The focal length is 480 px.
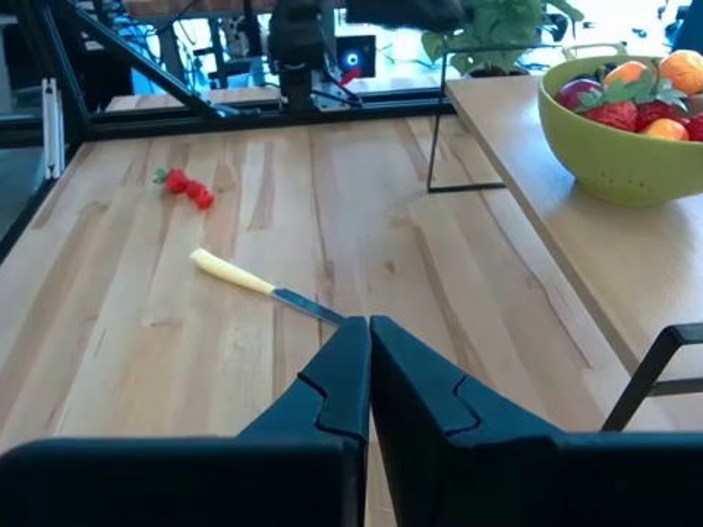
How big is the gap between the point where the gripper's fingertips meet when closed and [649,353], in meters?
0.196

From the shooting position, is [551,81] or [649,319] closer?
[649,319]

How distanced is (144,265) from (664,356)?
1.579 feet

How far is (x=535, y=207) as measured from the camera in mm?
351

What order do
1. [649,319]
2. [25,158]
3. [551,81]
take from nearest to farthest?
[649,319] → [551,81] → [25,158]

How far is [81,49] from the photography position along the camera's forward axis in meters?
0.699

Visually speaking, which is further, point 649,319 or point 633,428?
point 633,428

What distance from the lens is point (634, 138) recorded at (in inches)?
11.16

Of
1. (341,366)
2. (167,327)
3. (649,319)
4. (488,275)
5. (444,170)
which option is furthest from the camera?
(444,170)

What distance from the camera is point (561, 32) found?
61.2 cm

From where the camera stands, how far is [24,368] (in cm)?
41.8

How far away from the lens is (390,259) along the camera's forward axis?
528 mm

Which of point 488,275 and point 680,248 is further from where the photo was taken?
point 488,275

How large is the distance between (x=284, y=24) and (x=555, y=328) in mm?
552

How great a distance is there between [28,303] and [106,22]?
0.446 meters

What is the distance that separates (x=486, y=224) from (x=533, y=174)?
0.194 m

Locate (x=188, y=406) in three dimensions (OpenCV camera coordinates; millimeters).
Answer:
(-136, 119, 390)

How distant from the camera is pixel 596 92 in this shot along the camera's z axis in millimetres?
317

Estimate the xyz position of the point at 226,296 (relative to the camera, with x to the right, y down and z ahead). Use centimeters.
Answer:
(-13.0, 3.4, 48.6)

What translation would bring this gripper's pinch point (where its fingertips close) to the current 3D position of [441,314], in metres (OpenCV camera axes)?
(0.081, 0.031, 0.358)

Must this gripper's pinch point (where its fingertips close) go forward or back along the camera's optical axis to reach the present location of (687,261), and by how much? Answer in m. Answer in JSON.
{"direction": "forward", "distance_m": 0.196}

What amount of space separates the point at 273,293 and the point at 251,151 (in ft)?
1.052

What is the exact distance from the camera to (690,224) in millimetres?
333

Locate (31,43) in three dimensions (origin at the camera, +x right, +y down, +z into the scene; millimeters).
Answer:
(-450, -310, 641)

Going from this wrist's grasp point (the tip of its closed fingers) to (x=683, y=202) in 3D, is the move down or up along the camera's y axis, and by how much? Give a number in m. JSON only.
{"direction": "up", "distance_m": 0.062}

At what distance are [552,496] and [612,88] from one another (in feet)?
1.109

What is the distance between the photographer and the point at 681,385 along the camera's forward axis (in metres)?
0.245
